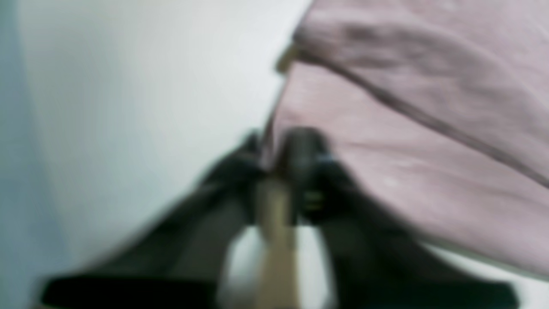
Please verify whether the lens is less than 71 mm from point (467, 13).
no
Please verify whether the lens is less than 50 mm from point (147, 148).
no
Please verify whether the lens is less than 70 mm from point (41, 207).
no
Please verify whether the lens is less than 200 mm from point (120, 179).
yes
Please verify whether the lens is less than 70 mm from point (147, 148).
no
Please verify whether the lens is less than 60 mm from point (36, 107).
no
